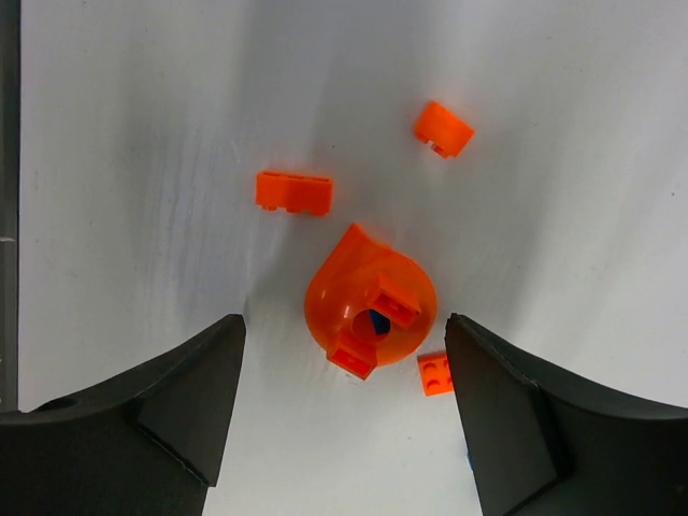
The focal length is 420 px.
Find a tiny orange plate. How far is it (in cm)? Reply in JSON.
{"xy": [434, 372], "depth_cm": 16.0}
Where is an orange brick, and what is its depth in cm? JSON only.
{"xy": [294, 191], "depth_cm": 13.4}
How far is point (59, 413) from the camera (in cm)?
6.6
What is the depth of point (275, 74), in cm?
12.7
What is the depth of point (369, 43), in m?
0.123
